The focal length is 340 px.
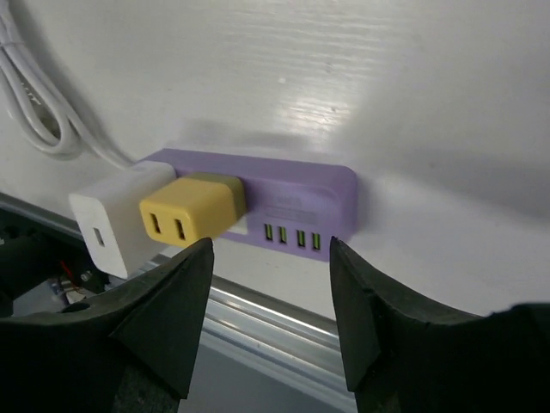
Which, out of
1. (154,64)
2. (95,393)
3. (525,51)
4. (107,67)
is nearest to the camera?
(95,393)

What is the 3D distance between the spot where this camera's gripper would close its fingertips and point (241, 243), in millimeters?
121

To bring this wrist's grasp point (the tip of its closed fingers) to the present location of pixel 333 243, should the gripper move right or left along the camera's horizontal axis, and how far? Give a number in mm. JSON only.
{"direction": "right", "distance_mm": 26}

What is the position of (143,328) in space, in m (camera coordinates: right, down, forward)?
(-0.032, 0.028, 0.077)

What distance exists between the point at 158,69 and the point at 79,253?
261 mm

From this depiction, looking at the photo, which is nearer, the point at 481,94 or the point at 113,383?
the point at 113,383

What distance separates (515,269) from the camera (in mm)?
180

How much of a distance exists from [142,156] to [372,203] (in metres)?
0.187

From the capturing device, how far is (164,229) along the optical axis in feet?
0.583

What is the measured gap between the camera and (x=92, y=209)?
184 millimetres

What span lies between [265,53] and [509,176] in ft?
0.464

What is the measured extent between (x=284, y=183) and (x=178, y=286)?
9.8 centimetres

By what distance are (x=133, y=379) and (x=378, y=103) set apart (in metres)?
0.158

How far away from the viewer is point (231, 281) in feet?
0.976

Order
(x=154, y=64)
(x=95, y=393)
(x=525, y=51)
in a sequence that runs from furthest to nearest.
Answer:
(x=154, y=64) > (x=525, y=51) > (x=95, y=393)

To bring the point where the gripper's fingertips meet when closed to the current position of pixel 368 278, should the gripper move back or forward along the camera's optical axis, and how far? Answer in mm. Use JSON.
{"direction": "back", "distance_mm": 53}

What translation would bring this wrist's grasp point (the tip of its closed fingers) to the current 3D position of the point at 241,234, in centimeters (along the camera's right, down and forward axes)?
(-2.1, 0.1, 6.9)

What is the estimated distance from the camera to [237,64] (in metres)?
0.199

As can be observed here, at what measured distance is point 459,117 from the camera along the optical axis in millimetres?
160

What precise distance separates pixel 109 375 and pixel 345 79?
16.2 centimetres

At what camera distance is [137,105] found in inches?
9.92

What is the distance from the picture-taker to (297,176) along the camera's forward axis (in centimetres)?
19.0

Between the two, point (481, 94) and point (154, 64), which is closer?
point (481, 94)

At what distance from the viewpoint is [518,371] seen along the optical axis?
0.034 m

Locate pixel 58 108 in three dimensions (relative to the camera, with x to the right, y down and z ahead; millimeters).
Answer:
(-174, -75, 261)

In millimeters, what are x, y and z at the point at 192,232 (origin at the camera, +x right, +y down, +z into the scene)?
(-45, 14, 169)

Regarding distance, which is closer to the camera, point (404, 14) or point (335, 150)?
point (404, 14)
